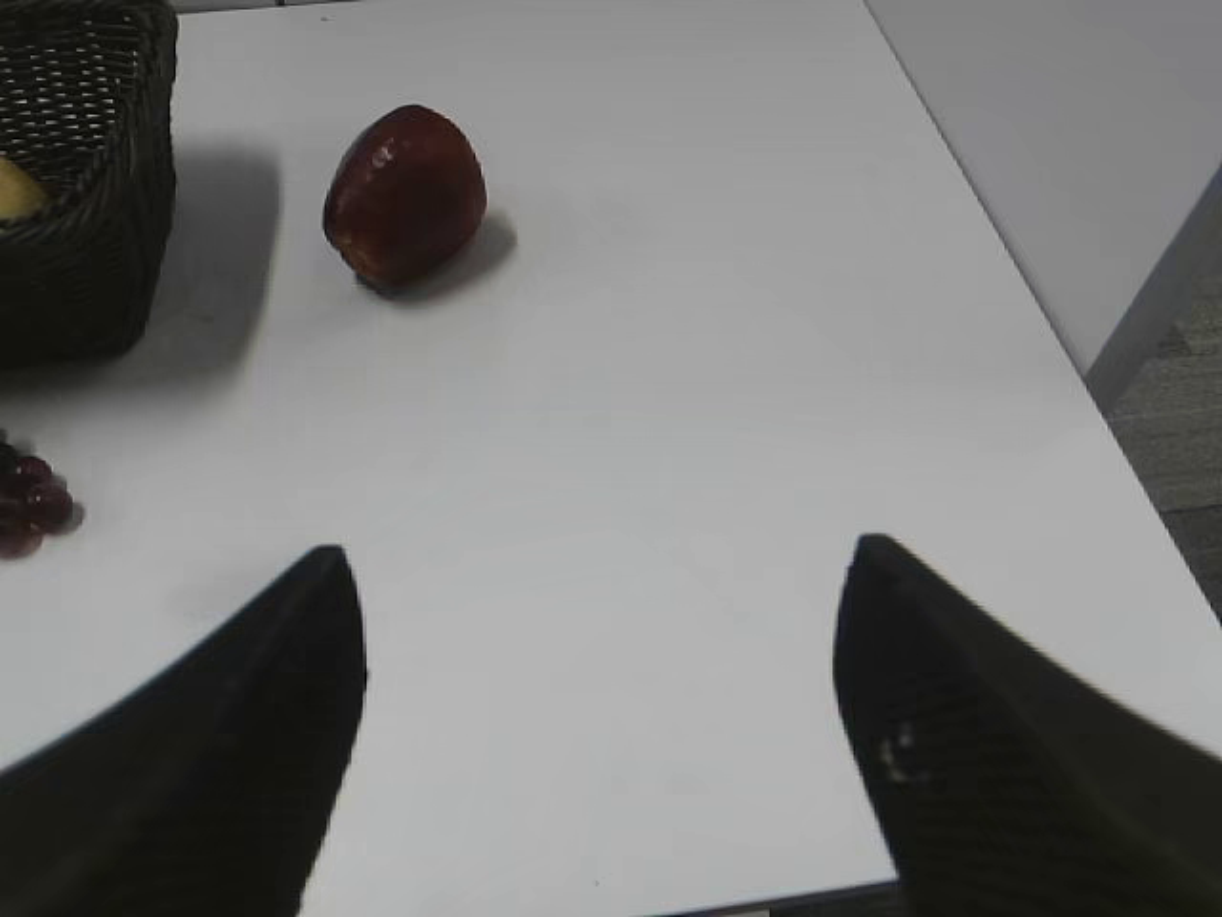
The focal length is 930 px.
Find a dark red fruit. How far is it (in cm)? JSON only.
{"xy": [405, 205], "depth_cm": 44.9}
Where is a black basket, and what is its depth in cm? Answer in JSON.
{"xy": [86, 65], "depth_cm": 50.0}
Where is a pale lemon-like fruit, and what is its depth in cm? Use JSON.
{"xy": [20, 186], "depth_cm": 44.9}
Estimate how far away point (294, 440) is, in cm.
42.7
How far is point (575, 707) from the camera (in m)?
0.35
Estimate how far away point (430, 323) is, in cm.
47.0
